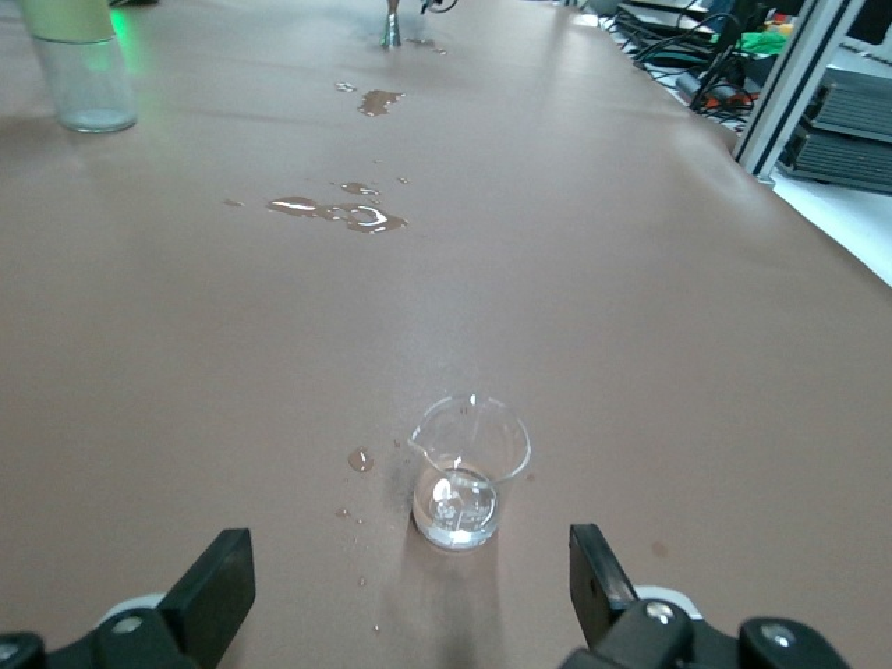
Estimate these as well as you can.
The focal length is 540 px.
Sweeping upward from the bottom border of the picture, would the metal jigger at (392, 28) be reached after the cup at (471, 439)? yes
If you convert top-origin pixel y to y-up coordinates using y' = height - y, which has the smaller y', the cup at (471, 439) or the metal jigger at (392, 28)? the cup
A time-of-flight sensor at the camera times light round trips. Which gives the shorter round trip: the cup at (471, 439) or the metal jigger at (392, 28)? the cup
